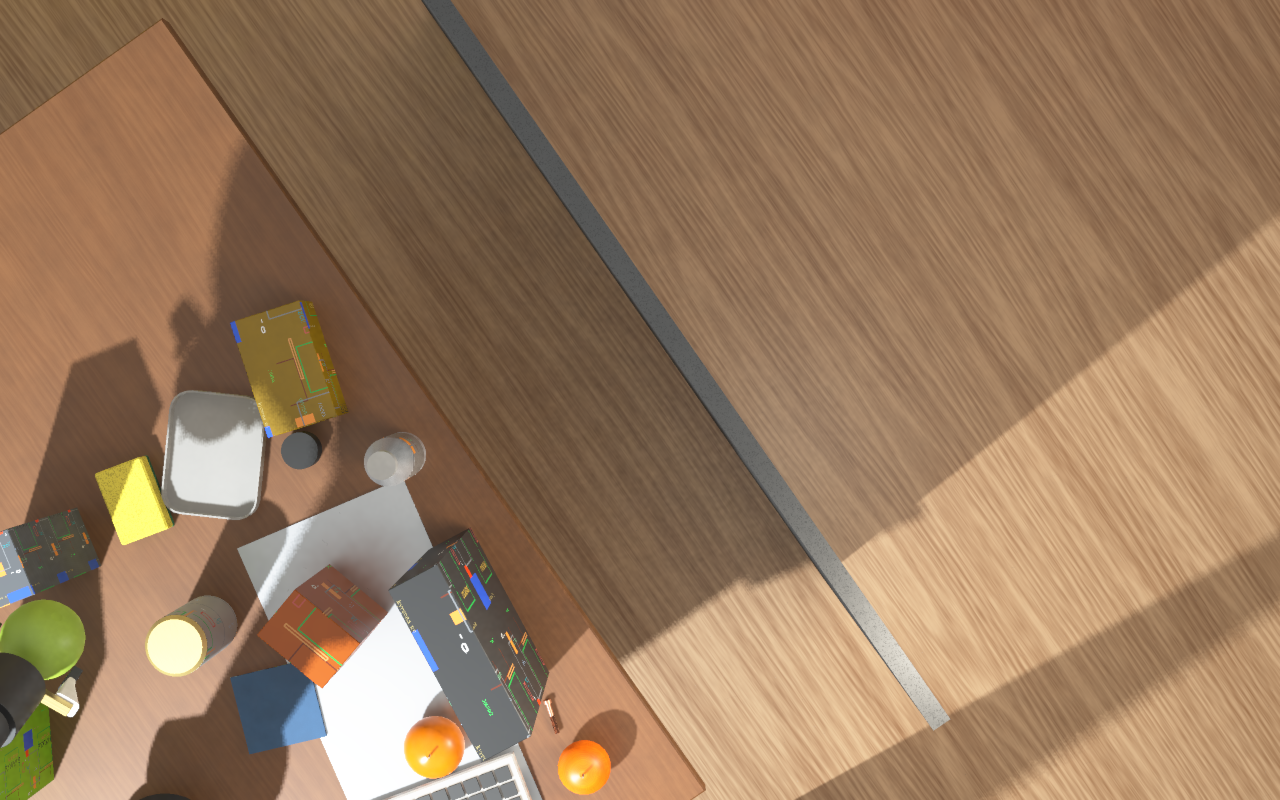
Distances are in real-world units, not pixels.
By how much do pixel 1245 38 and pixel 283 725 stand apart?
1757 millimetres

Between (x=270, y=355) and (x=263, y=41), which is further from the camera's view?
(x=263, y=41)

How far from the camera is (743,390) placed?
2.30m

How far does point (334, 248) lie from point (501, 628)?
3.184 ft

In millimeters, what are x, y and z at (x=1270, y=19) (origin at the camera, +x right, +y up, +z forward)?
(986, 595, 2269)

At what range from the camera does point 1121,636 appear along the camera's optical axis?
231.5cm

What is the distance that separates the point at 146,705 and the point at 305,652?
0.966 feet

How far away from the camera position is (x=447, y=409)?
230.3cm

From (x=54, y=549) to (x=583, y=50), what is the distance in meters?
1.15

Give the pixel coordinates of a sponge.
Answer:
(134, 499)

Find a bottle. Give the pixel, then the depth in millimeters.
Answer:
[394,458], 1512 millimeters

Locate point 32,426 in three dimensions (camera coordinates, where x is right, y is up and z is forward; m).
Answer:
(-0.688, -0.030, 1.645)

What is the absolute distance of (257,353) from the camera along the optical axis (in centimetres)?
157.6

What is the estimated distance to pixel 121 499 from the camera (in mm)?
1621

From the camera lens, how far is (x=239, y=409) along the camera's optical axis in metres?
1.64

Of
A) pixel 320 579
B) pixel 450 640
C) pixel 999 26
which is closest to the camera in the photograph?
pixel 450 640

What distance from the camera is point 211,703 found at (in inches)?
65.29

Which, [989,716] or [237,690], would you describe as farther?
[989,716]

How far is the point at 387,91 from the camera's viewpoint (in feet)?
7.48
